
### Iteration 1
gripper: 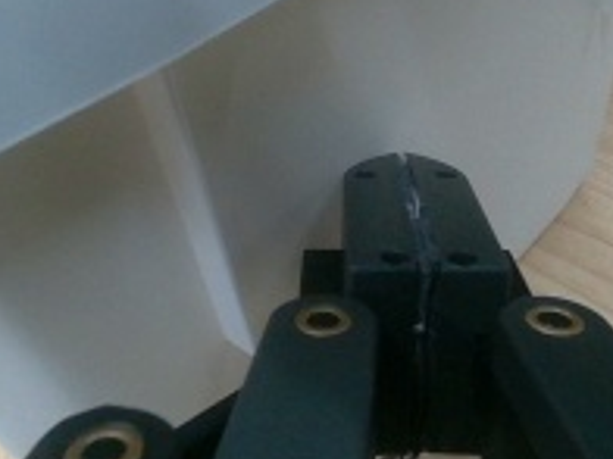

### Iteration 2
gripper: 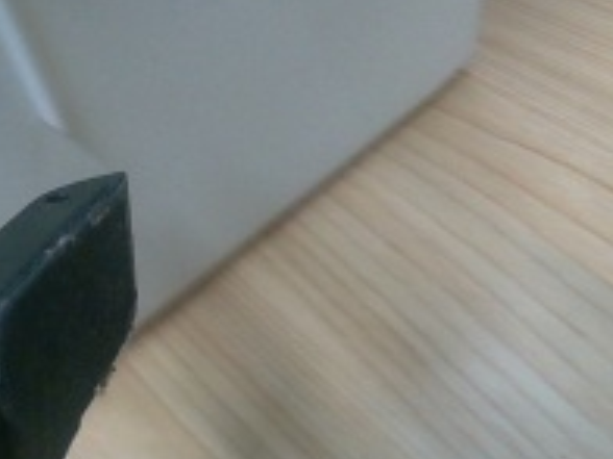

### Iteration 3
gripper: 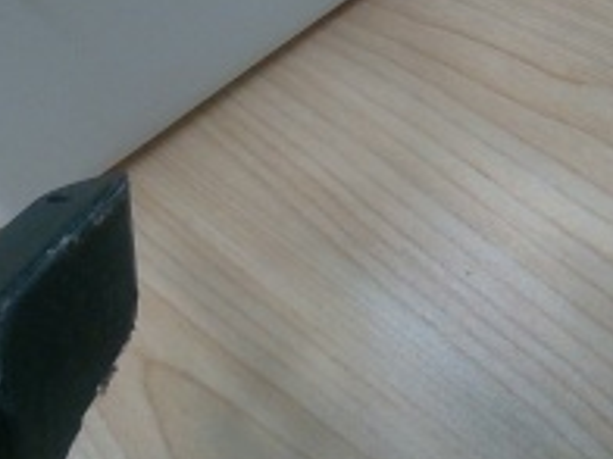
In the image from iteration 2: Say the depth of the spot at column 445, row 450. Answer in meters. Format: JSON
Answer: {"estimate_m": 0.138}
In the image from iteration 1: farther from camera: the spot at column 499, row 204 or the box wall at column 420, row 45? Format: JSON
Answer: {"estimate": "spot at column 499, row 204"}

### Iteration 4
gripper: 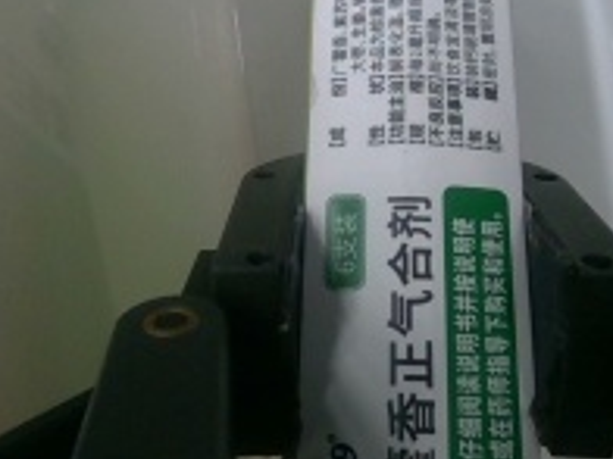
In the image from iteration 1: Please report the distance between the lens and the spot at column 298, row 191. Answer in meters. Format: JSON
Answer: {"estimate_m": 0.091}
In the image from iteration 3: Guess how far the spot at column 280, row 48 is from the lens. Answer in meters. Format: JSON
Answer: {"estimate_m": 0.203}
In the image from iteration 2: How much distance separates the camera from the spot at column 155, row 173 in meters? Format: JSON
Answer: {"estimate_m": 0.134}
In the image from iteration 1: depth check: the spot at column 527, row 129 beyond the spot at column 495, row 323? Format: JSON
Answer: {"estimate": true}
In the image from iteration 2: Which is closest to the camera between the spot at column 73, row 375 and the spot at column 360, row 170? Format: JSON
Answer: {"estimate": "spot at column 73, row 375"}
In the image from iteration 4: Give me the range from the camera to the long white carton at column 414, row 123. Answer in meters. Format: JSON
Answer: {"estimate_m": 0.088}
